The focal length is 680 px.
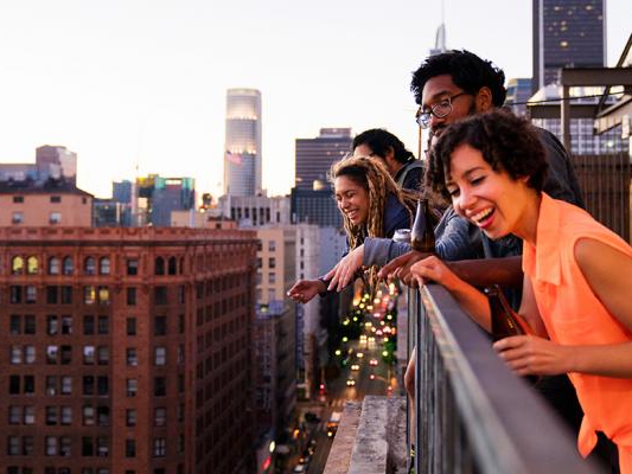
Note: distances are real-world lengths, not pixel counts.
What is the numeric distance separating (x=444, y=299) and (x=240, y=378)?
7438 cm

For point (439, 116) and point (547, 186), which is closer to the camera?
point (547, 186)

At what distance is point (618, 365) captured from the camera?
7.26 ft

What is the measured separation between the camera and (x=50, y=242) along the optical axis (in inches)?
2295

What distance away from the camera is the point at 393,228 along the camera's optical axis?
16.7 feet

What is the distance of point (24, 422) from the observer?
53980 millimetres

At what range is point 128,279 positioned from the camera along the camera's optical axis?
56.6 metres

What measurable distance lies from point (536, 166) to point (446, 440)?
1340 millimetres

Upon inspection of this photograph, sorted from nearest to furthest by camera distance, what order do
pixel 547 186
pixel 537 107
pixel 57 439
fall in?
1. pixel 547 186
2. pixel 537 107
3. pixel 57 439

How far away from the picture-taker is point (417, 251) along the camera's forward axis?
3.38m

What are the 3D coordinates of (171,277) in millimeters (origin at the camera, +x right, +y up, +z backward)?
(-12197, -3449, -57173)

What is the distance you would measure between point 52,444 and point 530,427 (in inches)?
2328

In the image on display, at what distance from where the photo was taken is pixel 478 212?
8.73 feet

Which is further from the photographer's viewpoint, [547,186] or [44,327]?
[44,327]

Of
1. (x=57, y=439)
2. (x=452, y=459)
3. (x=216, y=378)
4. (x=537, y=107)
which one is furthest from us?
(x=216, y=378)

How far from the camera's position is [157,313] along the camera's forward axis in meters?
56.5

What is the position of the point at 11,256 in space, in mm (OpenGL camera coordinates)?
(-26388, -1694, -58450)

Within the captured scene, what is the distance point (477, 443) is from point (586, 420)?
1.82m

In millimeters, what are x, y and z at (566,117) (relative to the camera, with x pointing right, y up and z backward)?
(5202, 2479, -14272)

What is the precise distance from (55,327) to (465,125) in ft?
191

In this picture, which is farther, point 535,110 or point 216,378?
point 216,378

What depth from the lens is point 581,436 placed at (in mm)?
2711

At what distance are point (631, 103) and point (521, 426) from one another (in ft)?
57.3
